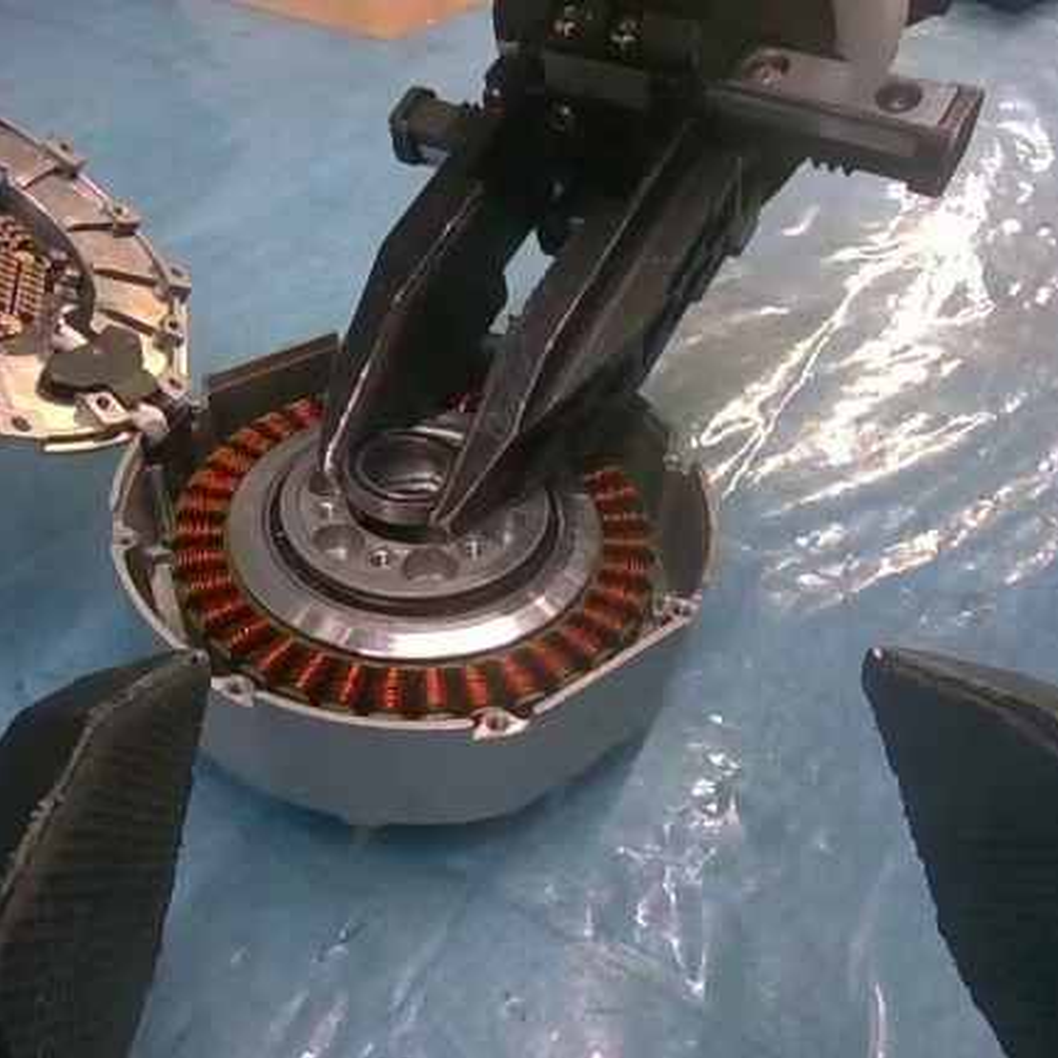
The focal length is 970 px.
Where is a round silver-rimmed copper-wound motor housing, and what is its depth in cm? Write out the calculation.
Location: (408, 676)
Endpoints: (114, 538), (680, 647)
Span in pixels = √((680 − 114)² + (647 − 538)²) = 576 px
True span ≈ 8.5 cm
Distance from the camera = focal length × true span ÷ span in pixels = 970 × 8.5 ÷ 576 = 14.3 cm
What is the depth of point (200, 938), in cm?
13.5
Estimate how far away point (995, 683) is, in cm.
8.4
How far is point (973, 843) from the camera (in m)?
0.084
